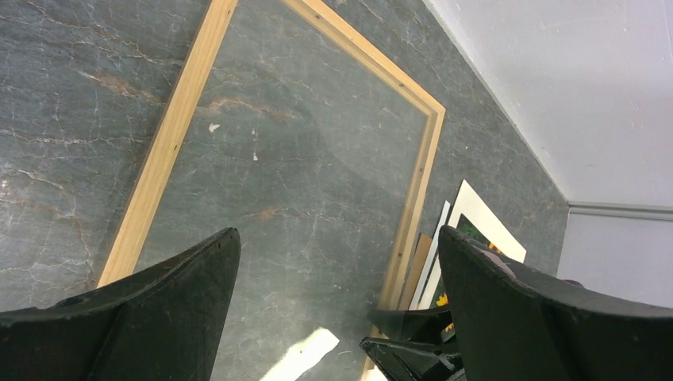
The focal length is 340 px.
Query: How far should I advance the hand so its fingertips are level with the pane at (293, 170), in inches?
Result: 6.6 inches from the fingertips.
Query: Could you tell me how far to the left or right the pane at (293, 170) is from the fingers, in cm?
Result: Probably 4.8 centimeters left.
